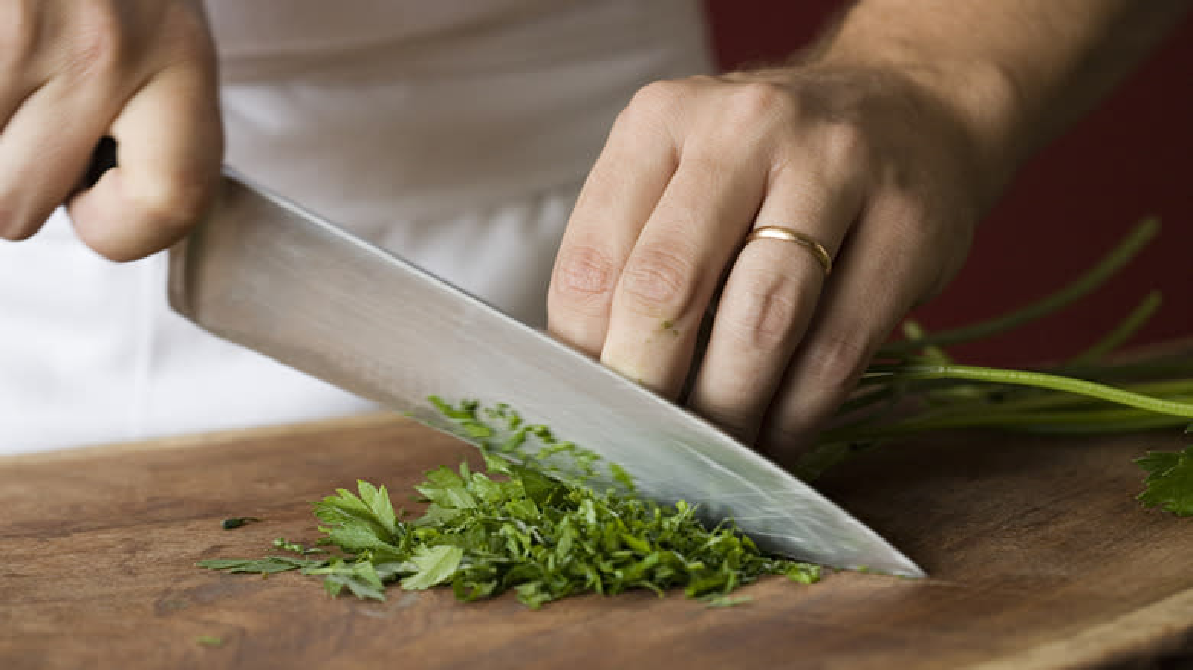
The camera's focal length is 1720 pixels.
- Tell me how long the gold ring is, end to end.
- I'd put the gold ring at 2.0cm.
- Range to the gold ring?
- The depth is 42.6cm.
